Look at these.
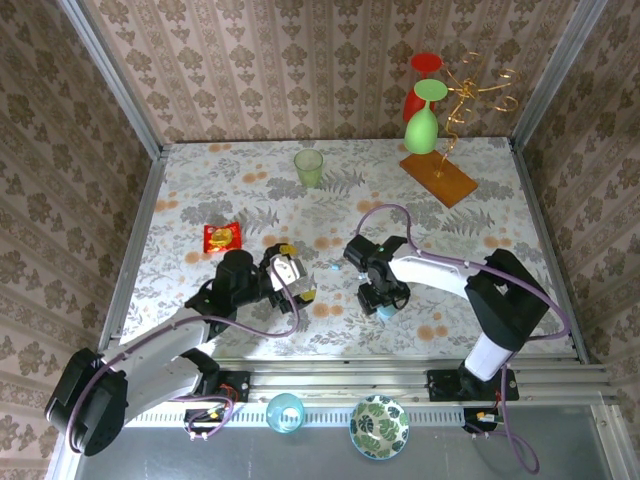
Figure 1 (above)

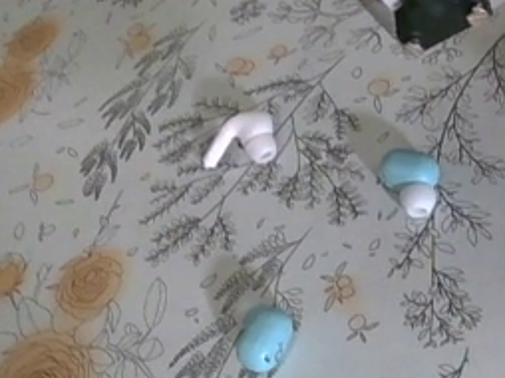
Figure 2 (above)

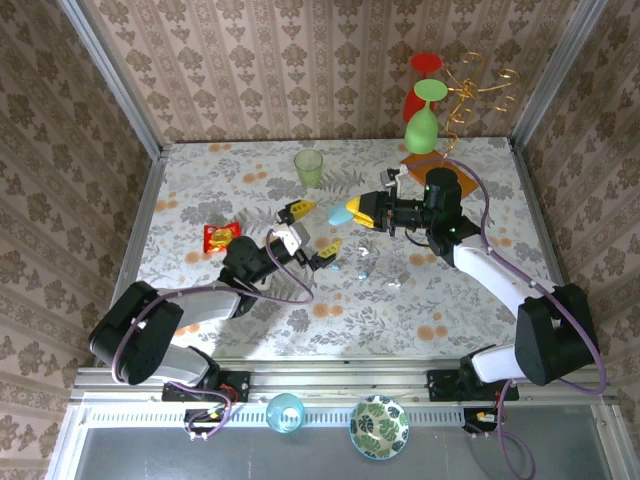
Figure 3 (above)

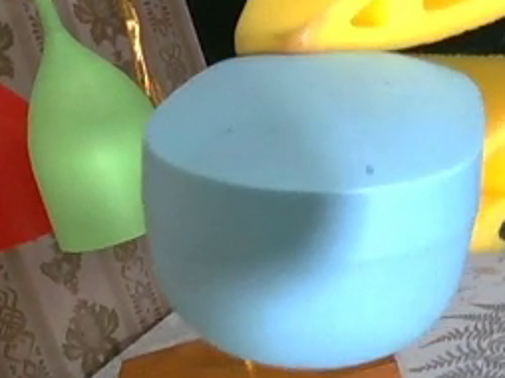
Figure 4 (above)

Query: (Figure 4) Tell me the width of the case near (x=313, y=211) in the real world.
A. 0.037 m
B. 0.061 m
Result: A
